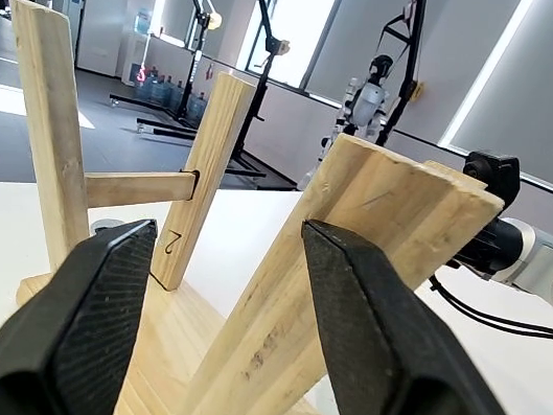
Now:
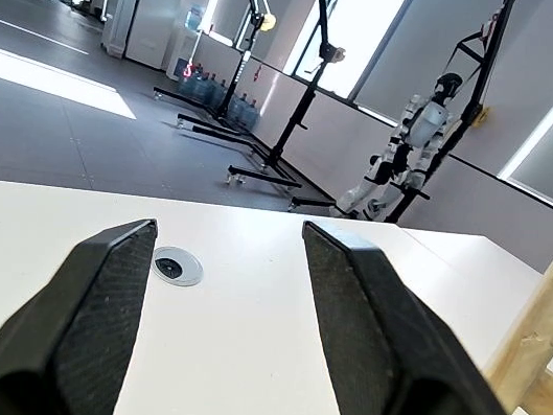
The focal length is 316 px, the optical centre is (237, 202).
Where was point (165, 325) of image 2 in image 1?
hidden
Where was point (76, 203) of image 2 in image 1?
[28, 194]
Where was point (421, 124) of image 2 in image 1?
[362, 105]
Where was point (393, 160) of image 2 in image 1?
hidden
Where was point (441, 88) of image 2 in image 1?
[375, 69]
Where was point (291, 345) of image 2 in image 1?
[212, 278]
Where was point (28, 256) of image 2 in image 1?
out of view
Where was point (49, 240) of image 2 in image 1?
[7, 221]
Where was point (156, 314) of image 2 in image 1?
hidden
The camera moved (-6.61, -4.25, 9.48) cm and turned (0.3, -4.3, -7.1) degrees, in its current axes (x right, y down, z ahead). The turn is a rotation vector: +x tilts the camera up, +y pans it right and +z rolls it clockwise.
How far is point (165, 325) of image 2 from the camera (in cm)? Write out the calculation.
In image 1: hidden, so can't triangulate
Estimated depth ≈ 26.8 cm
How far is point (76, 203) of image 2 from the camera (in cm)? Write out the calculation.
In image 1: (28, 194)
Lens distortion: small
Without the rotation = (28, 194) rotated by (-0.3, 4.3, 7.1) degrees = (63, 173)
Parallax in y = 173 - 203 = -30 px
Pixels from centre = 173 - 202 = -29 px
Depth = (focal length · move down - pixels from centre · move ahead) / parallax = (316 · (-4.25) - (-29) · 9.48) / (-30) = (-1343 - (-274.92)) / (-30) = -1068.08 / (-30) = 35.6 cm
